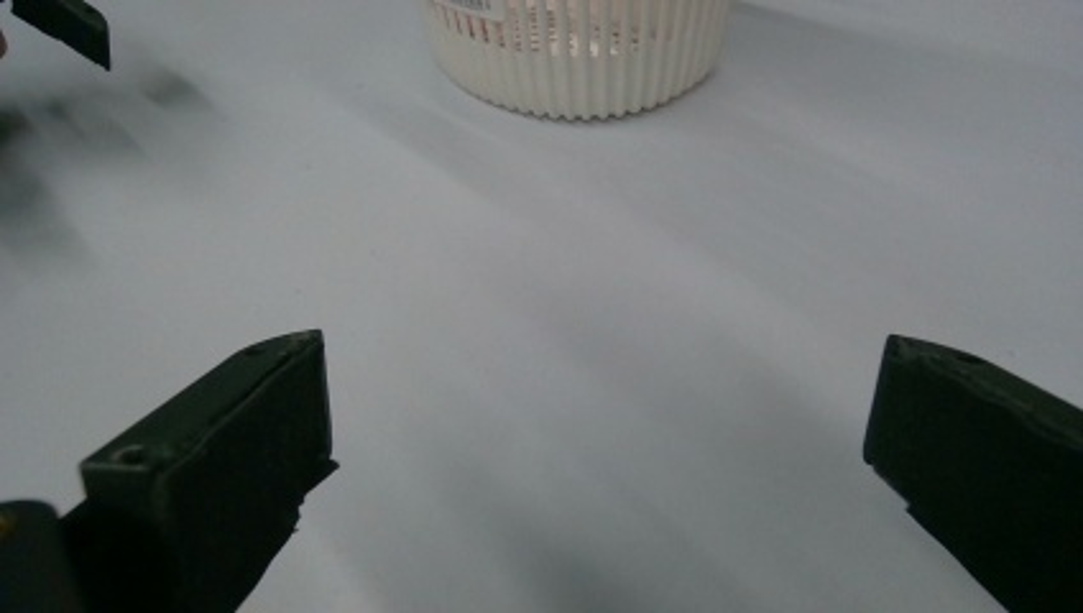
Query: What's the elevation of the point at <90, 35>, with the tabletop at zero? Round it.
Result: about 4 centimetres
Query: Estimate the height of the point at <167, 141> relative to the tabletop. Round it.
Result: about 0 centimetres
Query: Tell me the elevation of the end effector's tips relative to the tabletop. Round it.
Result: about 5 centimetres
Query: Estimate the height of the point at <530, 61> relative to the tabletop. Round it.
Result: about 3 centimetres
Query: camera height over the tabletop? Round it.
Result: about 14 centimetres
